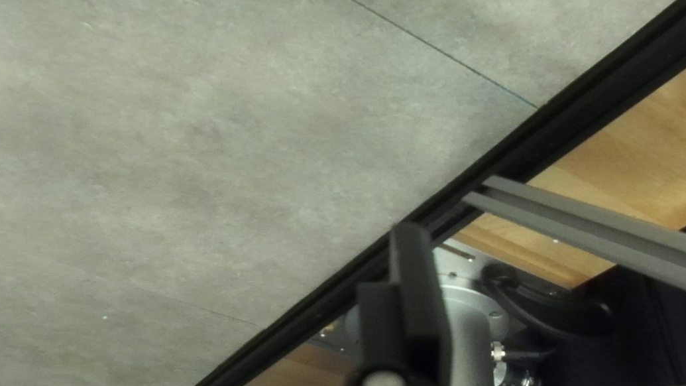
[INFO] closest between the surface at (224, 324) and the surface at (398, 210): the surface at (398, 210)
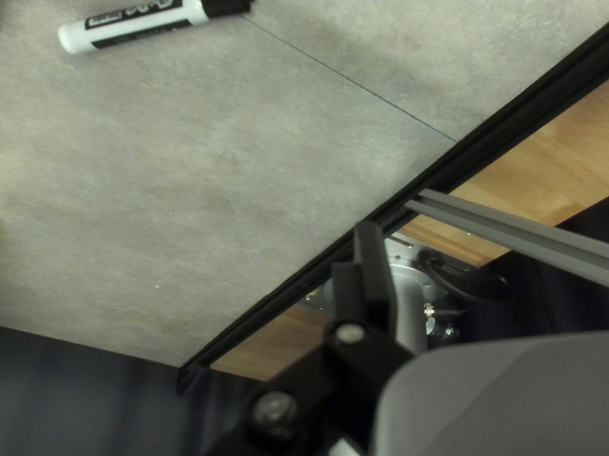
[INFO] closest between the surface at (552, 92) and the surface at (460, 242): the surface at (552, 92)
